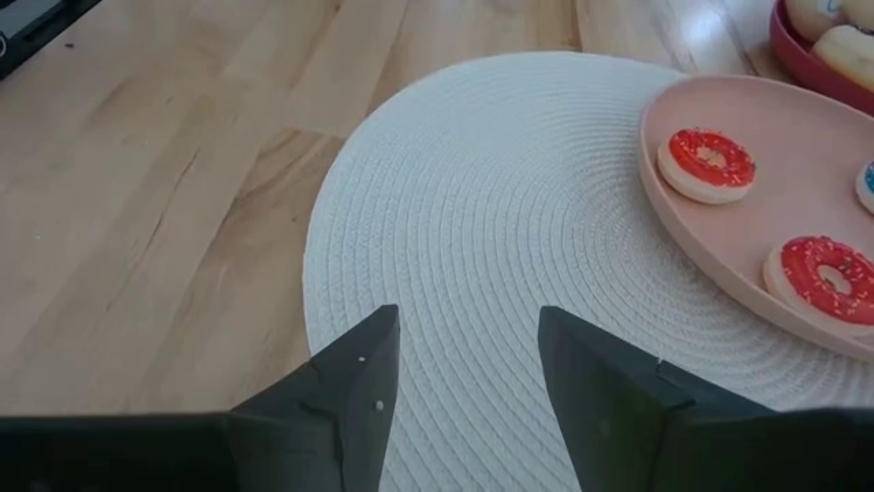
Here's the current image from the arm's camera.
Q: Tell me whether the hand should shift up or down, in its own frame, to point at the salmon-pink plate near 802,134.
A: Up
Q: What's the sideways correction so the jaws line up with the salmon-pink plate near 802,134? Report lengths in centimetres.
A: Right: 22.3 centimetres
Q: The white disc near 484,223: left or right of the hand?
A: Right
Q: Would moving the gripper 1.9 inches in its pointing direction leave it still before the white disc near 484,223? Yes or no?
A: Yes
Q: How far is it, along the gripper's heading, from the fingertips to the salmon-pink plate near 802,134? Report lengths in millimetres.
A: 193 millimetres
